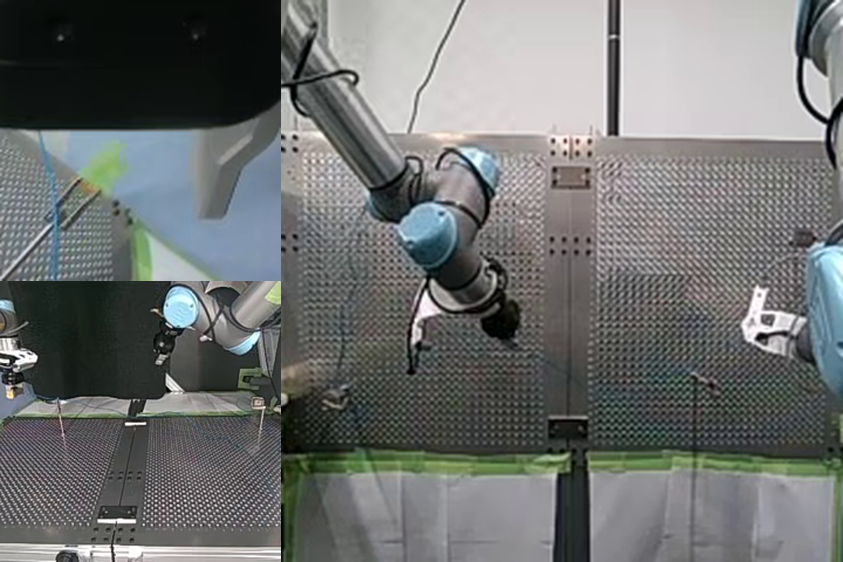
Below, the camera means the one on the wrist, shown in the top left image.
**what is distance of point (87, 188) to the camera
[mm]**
1058 mm

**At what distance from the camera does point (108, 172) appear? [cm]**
111.8 cm

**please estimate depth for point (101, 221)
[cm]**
100.2 cm

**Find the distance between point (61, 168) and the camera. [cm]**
104.8 cm

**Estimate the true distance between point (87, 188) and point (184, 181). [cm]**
37.1 cm

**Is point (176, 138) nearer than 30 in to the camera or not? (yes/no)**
no

